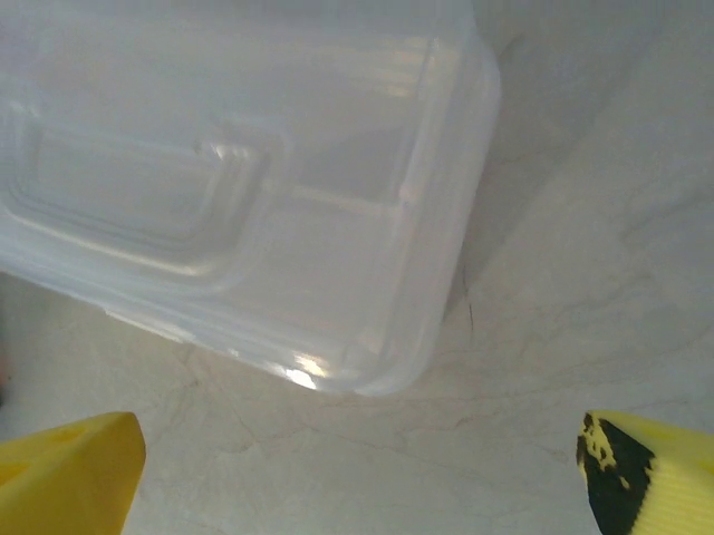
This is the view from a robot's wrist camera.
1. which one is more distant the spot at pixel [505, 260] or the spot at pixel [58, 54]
The spot at pixel [58, 54] is the farther one.
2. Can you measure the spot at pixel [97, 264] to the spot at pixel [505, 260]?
Straight line: 27.8 cm.
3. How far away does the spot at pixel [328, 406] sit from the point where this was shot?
That's 26.6 cm.
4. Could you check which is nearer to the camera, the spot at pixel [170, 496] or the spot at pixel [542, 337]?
The spot at pixel [542, 337] is closer.
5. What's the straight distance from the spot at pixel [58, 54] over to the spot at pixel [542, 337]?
About 41.9 cm apart.
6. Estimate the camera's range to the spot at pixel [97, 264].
Depth: 31.4 cm.
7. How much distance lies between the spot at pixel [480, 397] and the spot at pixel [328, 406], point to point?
Roughly 8.9 cm in a straight line.
